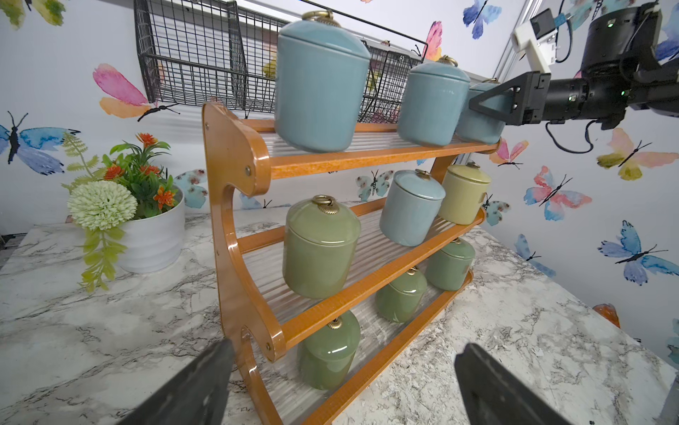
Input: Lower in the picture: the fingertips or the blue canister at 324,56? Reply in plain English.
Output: In the picture, the fingertips appear lower than the blue canister at 324,56.
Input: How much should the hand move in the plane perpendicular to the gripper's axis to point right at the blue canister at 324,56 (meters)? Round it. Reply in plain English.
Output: 0.01 m left and 0.11 m up to line up with the blue canister at 324,56.
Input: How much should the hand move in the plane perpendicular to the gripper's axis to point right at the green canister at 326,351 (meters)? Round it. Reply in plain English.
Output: 0.02 m left and 0.16 m down to line up with the green canister at 326,351.
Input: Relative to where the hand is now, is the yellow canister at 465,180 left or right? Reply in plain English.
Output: My answer: right.
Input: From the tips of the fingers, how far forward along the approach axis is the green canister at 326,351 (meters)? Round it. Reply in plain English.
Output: About 0.11 m.
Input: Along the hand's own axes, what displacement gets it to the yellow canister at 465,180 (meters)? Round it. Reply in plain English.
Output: Measured from the fingertips in the gripper's frame, the yellow canister at 465,180 lies 0.21 m right, 0.05 m down and 0.33 m forward.
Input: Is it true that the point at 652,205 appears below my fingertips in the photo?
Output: No.
